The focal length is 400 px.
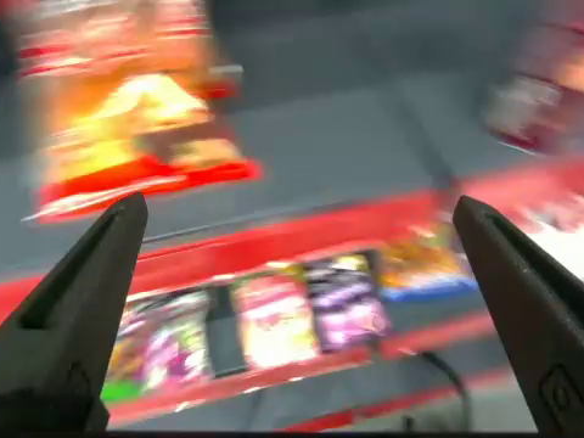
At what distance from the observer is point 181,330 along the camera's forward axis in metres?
0.666

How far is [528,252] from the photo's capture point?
0.102 m

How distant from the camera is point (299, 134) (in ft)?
1.249

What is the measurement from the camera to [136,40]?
1.003 ft

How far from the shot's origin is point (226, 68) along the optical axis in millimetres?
445

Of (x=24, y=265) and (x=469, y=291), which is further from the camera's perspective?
(x=469, y=291)

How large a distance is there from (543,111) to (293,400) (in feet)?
2.856

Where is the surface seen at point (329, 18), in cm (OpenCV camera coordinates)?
(4.5, -24.6, 49.1)

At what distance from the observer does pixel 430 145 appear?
0.367 metres

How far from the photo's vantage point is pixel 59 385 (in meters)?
0.067

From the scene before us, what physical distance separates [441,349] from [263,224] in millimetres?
897

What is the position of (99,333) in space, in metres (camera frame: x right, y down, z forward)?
(-0.043, 0.026, 0.086)

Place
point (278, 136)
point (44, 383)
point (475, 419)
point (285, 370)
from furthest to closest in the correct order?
point (475, 419) → point (285, 370) → point (278, 136) → point (44, 383)

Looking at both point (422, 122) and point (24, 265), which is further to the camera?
point (422, 122)

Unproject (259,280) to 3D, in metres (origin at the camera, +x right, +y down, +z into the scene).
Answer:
(-0.057, 0.108, 0.698)

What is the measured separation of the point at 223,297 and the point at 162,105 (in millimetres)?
478

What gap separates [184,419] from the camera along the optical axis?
94.7 cm

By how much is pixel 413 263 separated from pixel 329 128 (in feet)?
1.362

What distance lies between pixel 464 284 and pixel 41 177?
25.99 inches

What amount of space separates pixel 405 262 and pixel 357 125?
400mm

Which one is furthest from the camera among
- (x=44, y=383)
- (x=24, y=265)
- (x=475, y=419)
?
(x=475, y=419)

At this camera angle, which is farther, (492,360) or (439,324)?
(492,360)

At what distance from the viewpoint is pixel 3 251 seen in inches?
12.35
